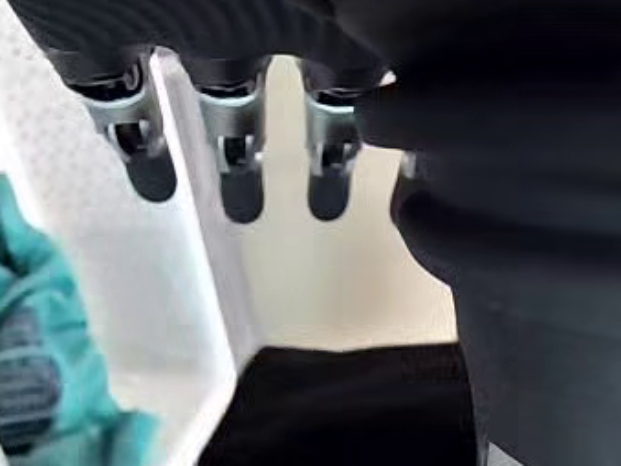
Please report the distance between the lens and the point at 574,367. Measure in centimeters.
Roughly 6.6 cm.

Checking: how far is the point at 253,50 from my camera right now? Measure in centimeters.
I'd estimate 10.6 cm.

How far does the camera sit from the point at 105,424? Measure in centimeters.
It's roughly 32.7 cm from the lens.

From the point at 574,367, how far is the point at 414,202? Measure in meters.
Approximately 0.028 m.

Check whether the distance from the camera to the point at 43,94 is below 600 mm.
yes

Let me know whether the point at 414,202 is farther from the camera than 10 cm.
no

